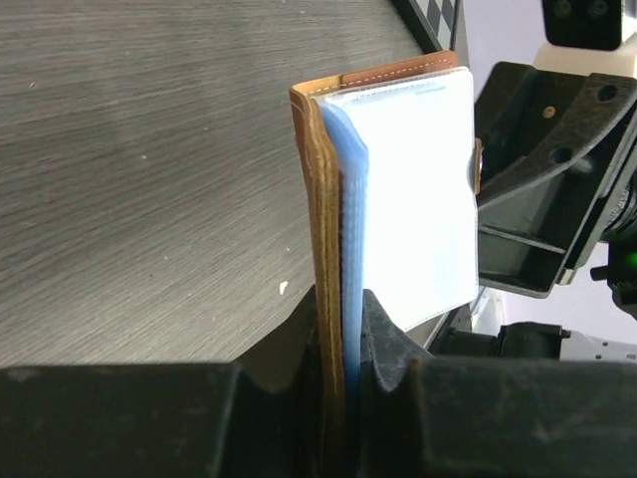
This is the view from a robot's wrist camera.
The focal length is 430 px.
Question: Tell me the distance from the camera to pixel [428, 219]. Use centimetres. Use a full sentence.
Answer: Pixel [428, 219] appears at a camera distance of 15.3 cm.

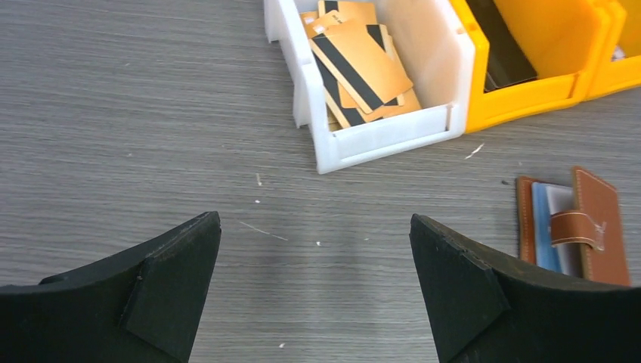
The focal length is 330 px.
Question: Tell me the distance from the camera to pixel [28, 184]. Use centimetres. Use a full sentence.
Answer: Pixel [28, 184] appears at a camera distance of 23.6 cm.

